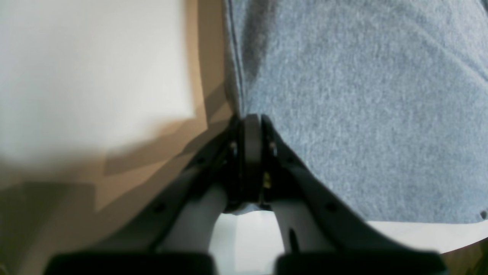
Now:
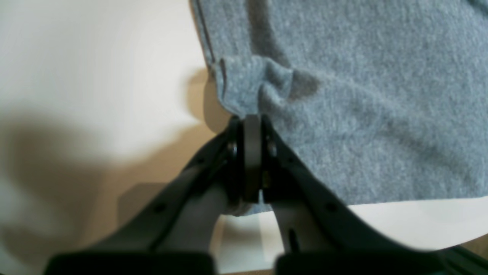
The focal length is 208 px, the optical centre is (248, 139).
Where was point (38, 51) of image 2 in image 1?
out of view
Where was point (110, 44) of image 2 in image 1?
out of view
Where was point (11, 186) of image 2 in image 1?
out of view
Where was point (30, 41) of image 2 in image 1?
out of view
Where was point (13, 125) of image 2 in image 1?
out of view
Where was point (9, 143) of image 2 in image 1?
out of view
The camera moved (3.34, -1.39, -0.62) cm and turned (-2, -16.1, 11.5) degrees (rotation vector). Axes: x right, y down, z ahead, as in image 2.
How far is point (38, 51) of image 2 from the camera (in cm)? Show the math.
Same point in image 1: out of view, so can't triangulate
Depth by eye ≈ 12.1 cm
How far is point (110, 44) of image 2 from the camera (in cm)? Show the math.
Same point in image 1: out of view, so can't triangulate
Depth by eye ≈ 12.8 cm
